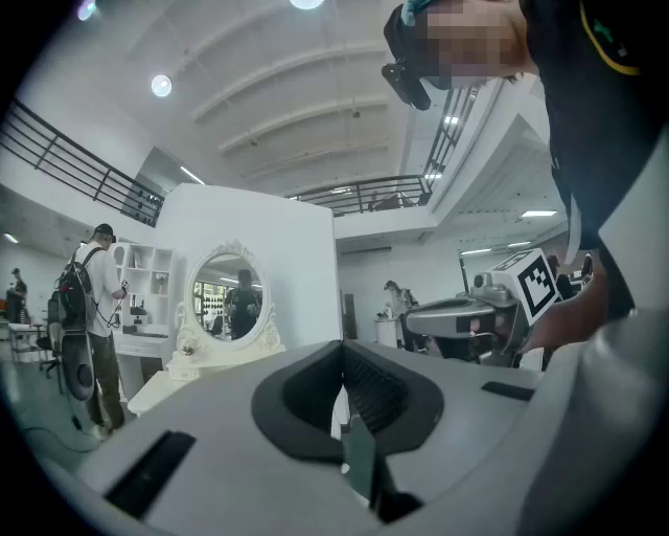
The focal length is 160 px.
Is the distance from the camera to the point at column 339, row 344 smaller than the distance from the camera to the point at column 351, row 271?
yes
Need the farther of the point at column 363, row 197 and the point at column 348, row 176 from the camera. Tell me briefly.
The point at column 348, row 176 lies farther out.
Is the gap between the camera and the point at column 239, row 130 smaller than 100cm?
no
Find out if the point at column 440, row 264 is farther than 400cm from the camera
no
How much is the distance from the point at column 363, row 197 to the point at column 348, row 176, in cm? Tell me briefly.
About 164cm.
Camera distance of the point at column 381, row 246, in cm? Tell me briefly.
About 311cm from the camera.
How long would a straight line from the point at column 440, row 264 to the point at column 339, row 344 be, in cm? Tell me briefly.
It's about 369cm.
